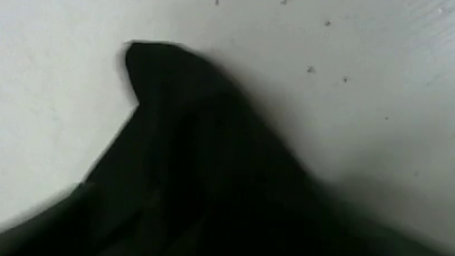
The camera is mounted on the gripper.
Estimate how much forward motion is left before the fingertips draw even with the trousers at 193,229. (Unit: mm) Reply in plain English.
Along the gripper's pointing direction, the trousers at 193,229 lies ahead of the fingertips by 11 mm.
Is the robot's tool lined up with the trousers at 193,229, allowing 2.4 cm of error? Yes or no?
no
